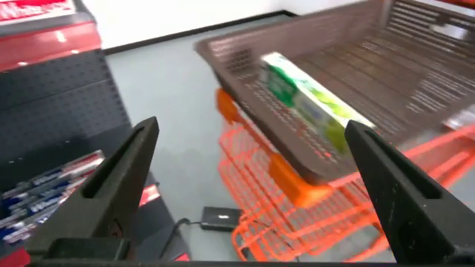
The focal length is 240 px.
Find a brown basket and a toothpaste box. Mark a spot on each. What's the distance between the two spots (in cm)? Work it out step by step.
Brown basket: at (395, 67), depth ~ 46.0 cm
Toothpaste box: at (294, 87), depth ~ 38.1 cm
Gap in the image plane ~ 22.1 cm
Depth gap = 46.0 - 38.1 = 7.9 cm
Total distance = sqrt(gap in the image plane**2 + depth gap**2) = sqrt(22.1**2 + 7.9**2) = 23.5 cm
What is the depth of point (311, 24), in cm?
51.3
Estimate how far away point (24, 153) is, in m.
0.583
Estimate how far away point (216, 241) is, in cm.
94.5
